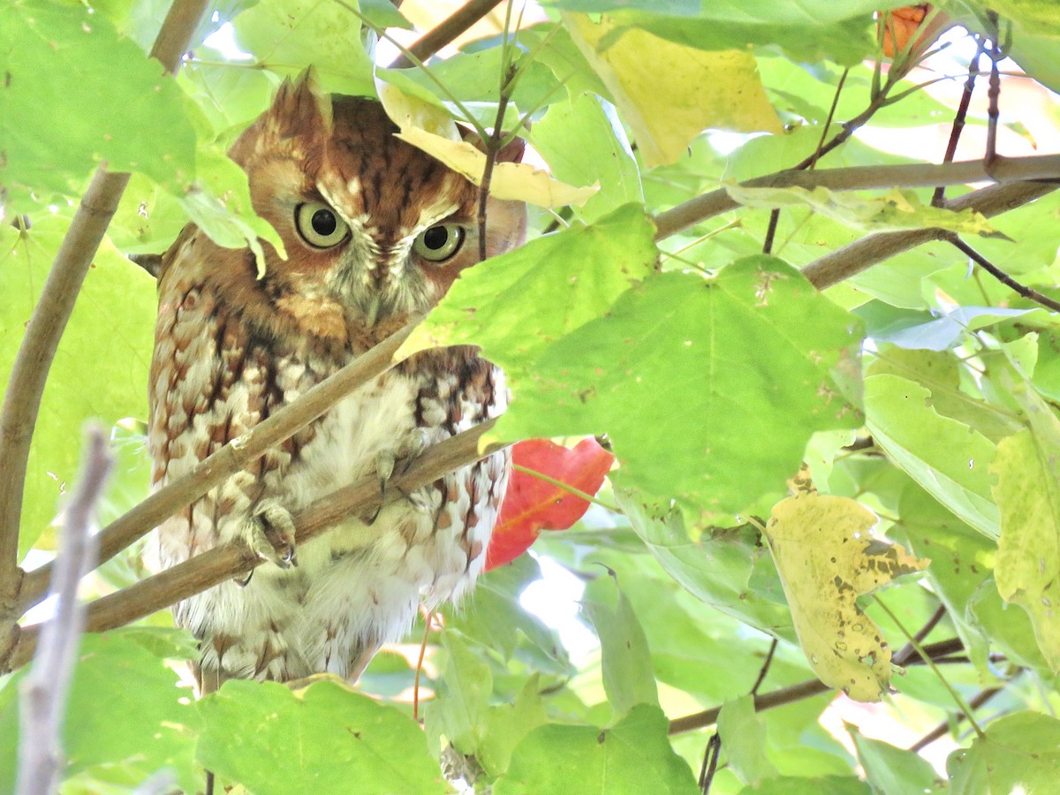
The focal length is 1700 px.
In reality, the eastern screech-owl located at x=298, y=340 is 107 mm wide.
From the lens, the eastern screech-owl located at x=298, y=340 is about 510 mm away.
